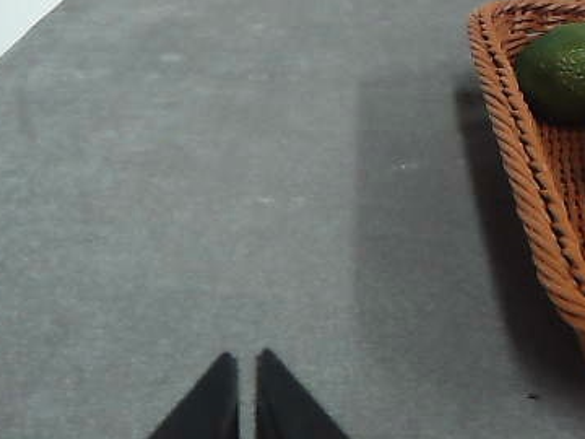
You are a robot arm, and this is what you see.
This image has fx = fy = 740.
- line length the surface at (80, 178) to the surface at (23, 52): 0.23 m
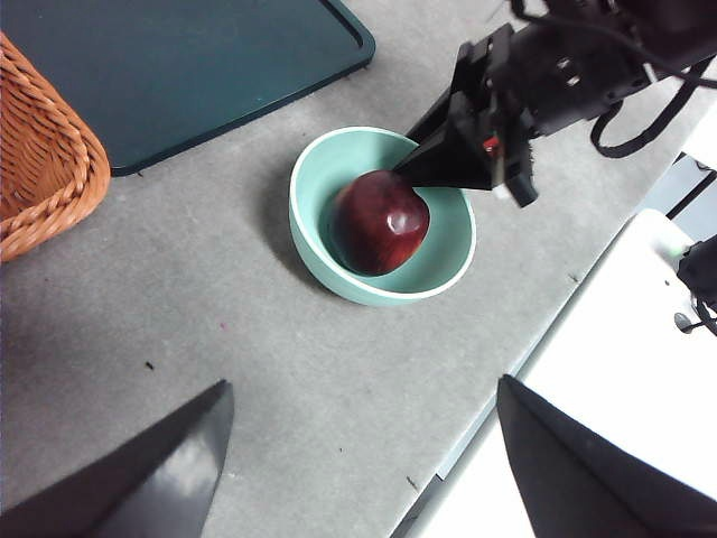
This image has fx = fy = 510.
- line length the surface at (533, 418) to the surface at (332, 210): 0.25 m
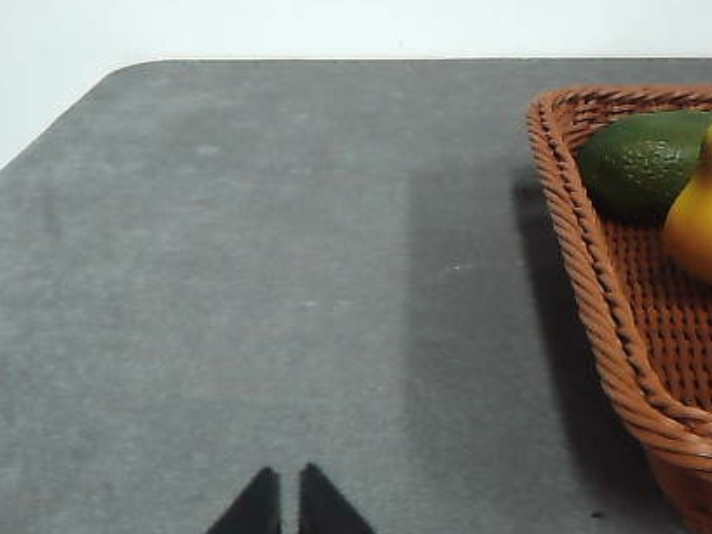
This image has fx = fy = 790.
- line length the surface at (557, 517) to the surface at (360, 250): 0.19 m
